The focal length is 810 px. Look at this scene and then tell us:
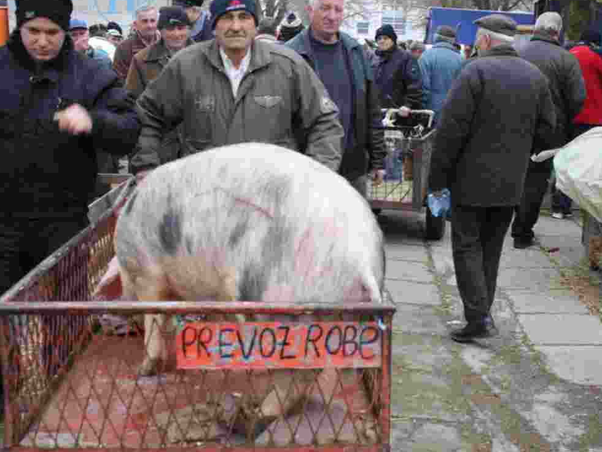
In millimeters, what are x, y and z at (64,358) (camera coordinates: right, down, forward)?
(-913, 509, 3120)

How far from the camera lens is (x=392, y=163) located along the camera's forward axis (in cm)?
814

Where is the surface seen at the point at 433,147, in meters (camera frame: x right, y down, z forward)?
(0.90, -0.53, 5.45)

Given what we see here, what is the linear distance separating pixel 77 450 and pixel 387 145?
5.96 metres

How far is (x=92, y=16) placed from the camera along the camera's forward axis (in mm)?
10787

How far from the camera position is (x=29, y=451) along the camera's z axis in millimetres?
2528

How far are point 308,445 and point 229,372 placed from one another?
1.38 feet

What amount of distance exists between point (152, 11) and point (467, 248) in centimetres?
424

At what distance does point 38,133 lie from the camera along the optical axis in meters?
3.79

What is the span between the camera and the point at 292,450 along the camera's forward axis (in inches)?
99.0

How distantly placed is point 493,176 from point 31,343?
3.46 meters

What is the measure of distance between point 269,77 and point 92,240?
1.19 meters

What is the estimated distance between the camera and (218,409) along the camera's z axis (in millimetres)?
2705

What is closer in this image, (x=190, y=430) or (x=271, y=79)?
(x=190, y=430)

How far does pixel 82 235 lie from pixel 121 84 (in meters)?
0.97

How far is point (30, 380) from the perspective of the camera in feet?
9.01

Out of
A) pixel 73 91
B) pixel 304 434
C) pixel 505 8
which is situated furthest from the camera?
pixel 505 8

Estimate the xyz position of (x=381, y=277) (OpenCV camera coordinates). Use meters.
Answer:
(0.27, 0.17, 2.76)

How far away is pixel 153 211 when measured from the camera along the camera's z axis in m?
2.86

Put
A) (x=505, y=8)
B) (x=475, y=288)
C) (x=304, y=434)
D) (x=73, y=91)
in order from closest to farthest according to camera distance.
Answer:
(x=304, y=434), (x=73, y=91), (x=475, y=288), (x=505, y=8)

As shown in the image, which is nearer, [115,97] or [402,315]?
[115,97]

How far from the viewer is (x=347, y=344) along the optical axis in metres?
2.47
